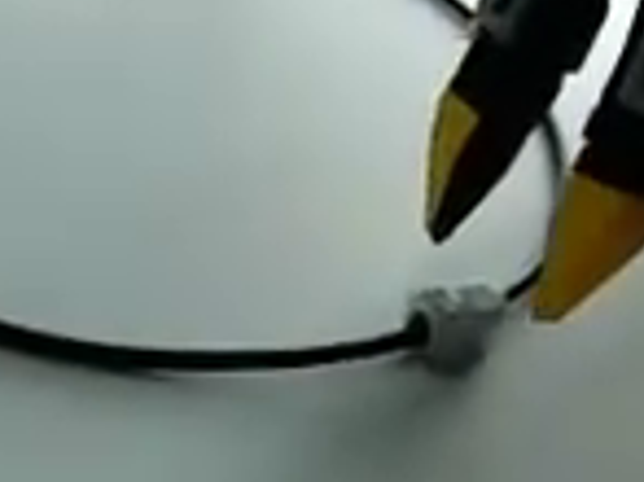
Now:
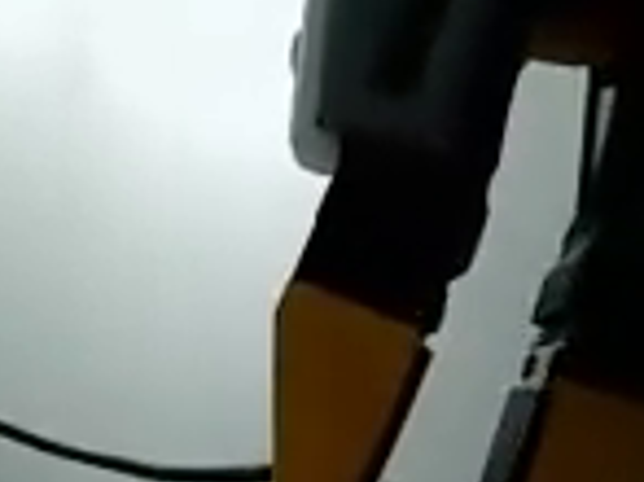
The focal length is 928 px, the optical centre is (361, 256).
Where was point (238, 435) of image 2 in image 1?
hidden
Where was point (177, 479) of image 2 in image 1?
hidden
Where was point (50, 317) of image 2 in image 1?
out of view
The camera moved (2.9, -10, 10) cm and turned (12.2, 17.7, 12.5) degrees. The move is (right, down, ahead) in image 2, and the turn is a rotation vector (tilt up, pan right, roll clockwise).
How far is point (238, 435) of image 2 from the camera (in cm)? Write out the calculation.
In image 1: hidden, so can't triangulate
Depth ≈ 40.2 cm
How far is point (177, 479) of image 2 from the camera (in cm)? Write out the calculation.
In image 1: hidden, so can't triangulate
Depth ≈ 36.9 cm
